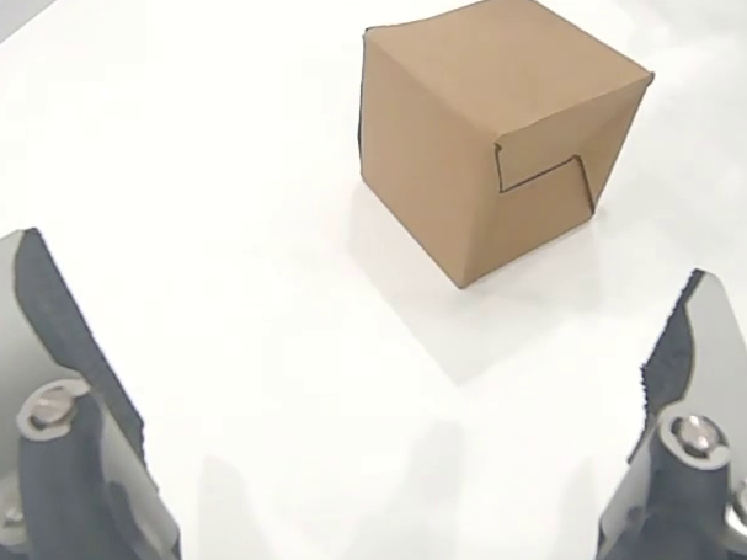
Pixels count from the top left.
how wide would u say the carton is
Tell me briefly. Best guess: 0.12 m.
